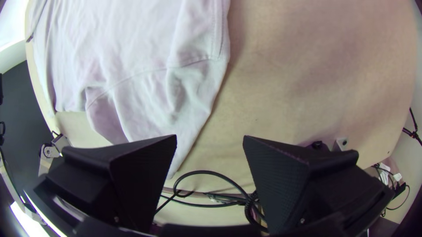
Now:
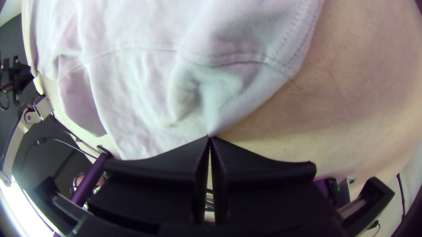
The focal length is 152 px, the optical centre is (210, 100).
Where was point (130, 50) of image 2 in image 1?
[141, 74]
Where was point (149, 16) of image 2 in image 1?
[148, 52]
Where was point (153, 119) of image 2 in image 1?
[160, 118]
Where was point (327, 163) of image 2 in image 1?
[301, 126]
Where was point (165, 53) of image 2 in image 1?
[161, 71]
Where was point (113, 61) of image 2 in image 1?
[130, 83]
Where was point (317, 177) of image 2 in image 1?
[302, 143]
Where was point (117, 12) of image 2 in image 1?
[129, 52]
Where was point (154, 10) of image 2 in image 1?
[151, 48]
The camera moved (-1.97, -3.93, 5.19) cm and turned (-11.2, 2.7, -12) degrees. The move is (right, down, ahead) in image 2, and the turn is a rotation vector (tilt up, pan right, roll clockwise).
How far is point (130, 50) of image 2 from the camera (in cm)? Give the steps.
Same point in image 1: (141, 74)
Lens distortion: too large to triangulate
Depth by eye ≈ 8.4 cm
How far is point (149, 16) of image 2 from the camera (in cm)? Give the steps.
Same point in image 1: (148, 52)
Lens distortion: too large to triangulate
Depth by eye ≈ 7.0 cm
